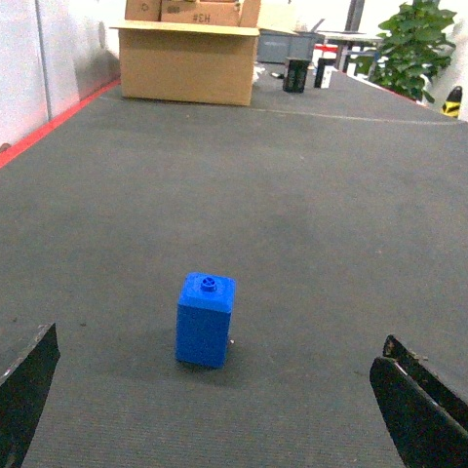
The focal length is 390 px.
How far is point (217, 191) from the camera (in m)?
0.716
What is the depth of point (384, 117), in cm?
135.2
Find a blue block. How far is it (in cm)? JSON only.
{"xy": [206, 320], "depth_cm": 33.1}
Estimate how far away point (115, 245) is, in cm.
53.7
